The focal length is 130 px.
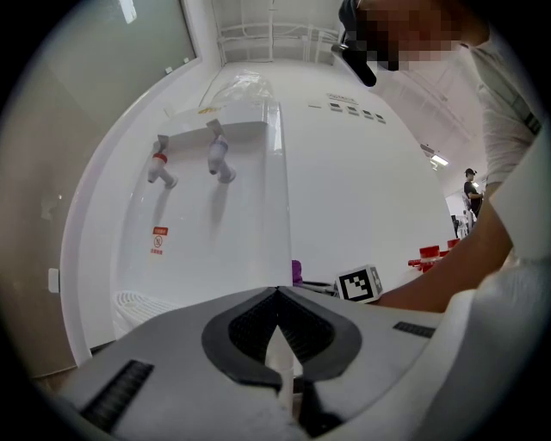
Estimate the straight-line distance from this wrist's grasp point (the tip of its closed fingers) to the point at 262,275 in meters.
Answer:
0.054

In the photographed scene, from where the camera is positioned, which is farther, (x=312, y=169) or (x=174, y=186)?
(x=312, y=169)

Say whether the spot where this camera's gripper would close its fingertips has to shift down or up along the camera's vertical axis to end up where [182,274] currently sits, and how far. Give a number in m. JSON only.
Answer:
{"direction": "down", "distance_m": 0.022}

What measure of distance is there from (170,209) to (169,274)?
0.339 feet

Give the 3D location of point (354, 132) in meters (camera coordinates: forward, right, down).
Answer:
(0.610, 0.462, -0.524)

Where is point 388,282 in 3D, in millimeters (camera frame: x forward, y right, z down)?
(383, 439, 239)

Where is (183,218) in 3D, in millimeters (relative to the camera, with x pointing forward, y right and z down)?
(177, -143, -4)

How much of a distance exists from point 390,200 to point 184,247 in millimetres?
754

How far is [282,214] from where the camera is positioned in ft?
0.490

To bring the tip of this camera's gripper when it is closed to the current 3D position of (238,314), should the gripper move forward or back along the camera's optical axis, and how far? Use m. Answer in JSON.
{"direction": "back", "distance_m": 0.049}

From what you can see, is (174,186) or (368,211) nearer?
(174,186)

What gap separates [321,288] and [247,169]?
0.274 metres

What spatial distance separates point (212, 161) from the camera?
146mm

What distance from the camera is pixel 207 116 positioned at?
0.200 metres

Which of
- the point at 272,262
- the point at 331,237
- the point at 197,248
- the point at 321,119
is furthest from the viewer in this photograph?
the point at 321,119

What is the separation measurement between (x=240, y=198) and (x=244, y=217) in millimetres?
31

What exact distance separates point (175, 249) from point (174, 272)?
0.034m

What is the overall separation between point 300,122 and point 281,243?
2.430 ft

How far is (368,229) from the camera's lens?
44.2cm

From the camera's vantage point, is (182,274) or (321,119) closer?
(182,274)

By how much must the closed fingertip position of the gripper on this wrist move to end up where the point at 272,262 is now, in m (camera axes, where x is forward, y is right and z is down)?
(0.030, -0.012, -0.007)

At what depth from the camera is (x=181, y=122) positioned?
0.654ft

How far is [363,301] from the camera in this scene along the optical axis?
0.174 meters

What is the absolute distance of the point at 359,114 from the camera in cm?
67.8

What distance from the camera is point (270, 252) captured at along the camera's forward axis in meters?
0.139

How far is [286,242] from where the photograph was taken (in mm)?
143

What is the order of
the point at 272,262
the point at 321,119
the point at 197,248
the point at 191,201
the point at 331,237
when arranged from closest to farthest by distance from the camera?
the point at 272,262
the point at 197,248
the point at 191,201
the point at 331,237
the point at 321,119
